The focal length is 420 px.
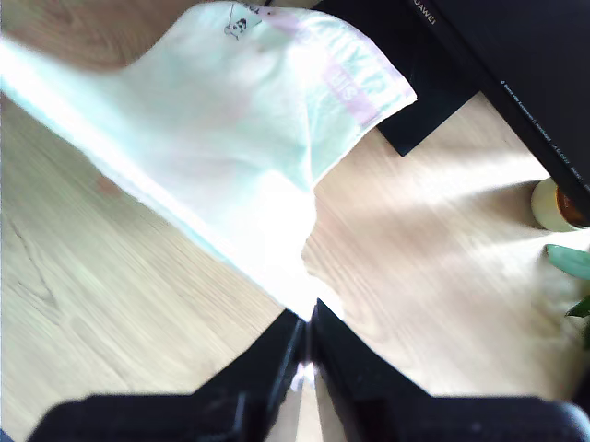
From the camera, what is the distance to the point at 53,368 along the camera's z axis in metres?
0.362

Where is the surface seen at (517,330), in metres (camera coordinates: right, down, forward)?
(0.232, 0.115, 0.449)

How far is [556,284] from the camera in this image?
464 millimetres

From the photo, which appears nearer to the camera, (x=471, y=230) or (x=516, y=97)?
(x=516, y=97)

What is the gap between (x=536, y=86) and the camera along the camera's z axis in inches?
12.44

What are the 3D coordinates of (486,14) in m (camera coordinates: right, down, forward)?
(0.136, -0.154, 0.309)

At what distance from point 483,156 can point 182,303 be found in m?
0.354

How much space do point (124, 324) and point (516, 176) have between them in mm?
435

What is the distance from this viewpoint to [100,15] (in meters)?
0.404

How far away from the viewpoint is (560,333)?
459 mm

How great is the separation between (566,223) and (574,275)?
0.265 ft

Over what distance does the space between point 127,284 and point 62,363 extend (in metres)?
0.084

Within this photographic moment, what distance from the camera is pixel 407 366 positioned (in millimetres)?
421

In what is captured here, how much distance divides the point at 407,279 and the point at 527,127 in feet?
0.594

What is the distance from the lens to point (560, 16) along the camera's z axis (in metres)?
0.273

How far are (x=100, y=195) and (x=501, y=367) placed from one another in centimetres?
43.6

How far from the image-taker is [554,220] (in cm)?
44.0

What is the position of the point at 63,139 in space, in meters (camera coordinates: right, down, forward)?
(-0.218, -0.077, 0.384)

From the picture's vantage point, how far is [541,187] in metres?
0.452

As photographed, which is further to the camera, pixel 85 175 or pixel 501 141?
pixel 501 141
